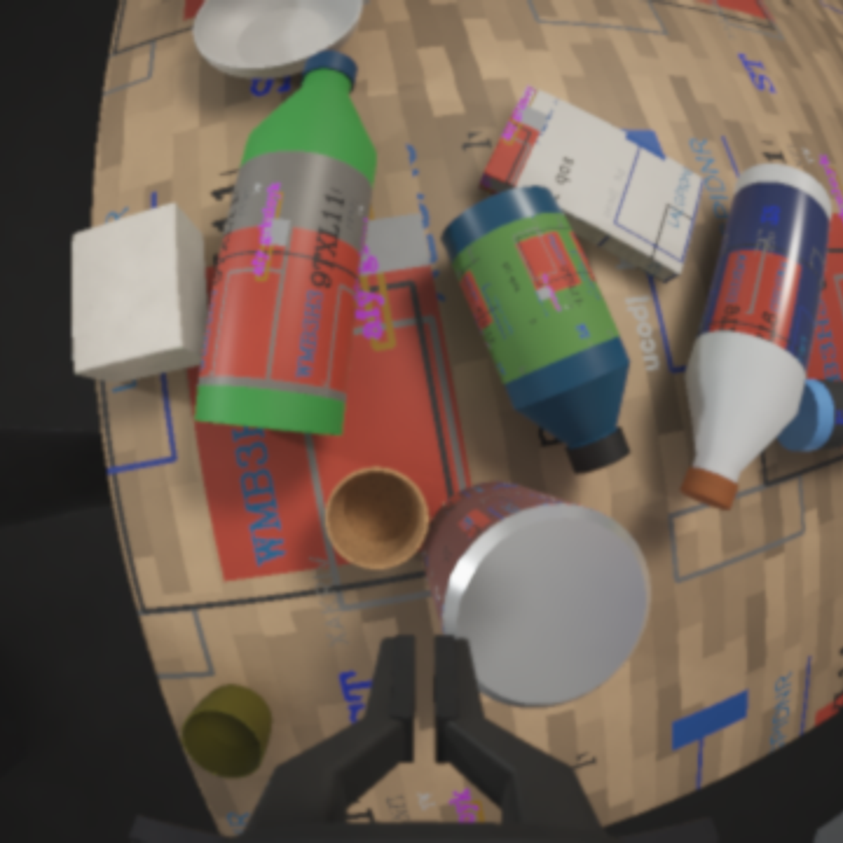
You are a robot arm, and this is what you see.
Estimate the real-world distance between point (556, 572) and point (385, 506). 12.1 centimetres
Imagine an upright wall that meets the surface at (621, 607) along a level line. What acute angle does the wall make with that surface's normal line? 0 degrees
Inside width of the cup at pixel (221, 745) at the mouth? 4.4 centimetres
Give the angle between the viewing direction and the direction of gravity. 4 degrees
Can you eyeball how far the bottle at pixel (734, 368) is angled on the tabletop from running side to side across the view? 65 degrees
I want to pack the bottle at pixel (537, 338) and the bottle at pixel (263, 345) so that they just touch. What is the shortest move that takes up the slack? 3.6 centimetres
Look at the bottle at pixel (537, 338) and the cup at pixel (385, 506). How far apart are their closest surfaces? 5.9 centimetres
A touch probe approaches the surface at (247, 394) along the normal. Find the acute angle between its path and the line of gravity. 3 degrees
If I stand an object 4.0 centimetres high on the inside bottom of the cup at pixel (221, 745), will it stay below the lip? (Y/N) N
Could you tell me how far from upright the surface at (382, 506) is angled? 90 degrees
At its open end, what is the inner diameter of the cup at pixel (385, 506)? 4.3 centimetres
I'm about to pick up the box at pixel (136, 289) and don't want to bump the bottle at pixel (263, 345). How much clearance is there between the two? 0.9 centimetres
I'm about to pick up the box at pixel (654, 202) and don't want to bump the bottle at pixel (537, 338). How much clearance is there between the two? 0.8 centimetres
